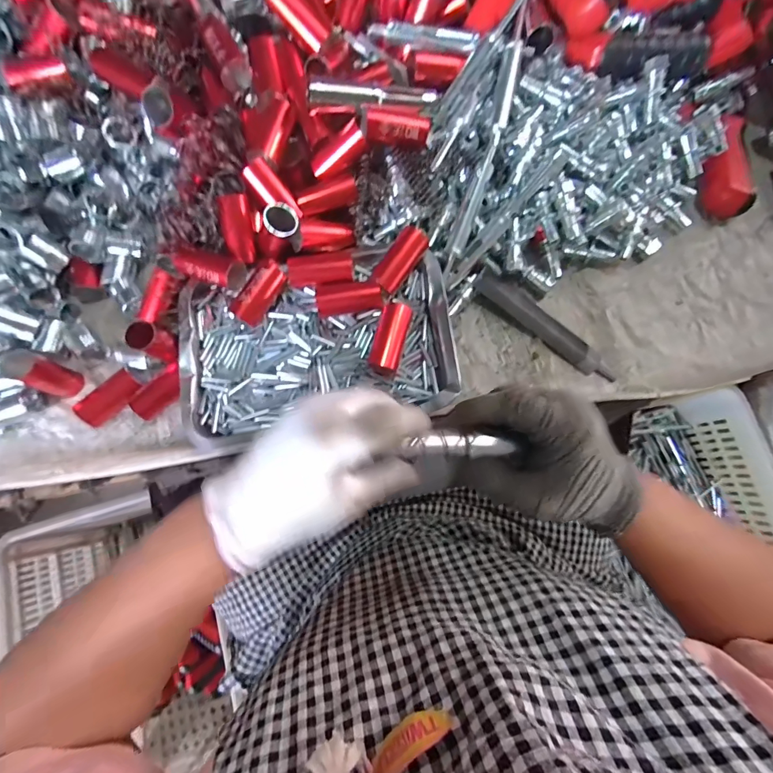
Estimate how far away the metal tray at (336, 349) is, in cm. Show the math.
Endpoints: (180, 374), (454, 335)
True size ≈ 27.0 cm
Size in the image = √((454 − 180)² + (374 − 335)²) = 277 px
Focal length ≈ 400 px
Depth = focal length × true size / size in the image = 400 × 27.0 / 277 = 39.0 cm
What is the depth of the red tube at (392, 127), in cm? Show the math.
Endpoints: (362, 124), (430, 128)
True size ≈ 6.3 cm
Size in the image = √((430 − 362)² + (128 − 124)²) = 68 px
Depth = focal length × true size / size in the image = 400 × 6.3 / 68 = 37.1 cm
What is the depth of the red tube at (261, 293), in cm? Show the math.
Endpoints: (281, 264), (240, 321)
True size ≈ 6.5 cm
Size in the image = √((281 − 240)² + (321 − 264)²) = 70 px
Depth = focal length × true size / size in the image = 400 × 6.5 / 70 = 37.1 cm
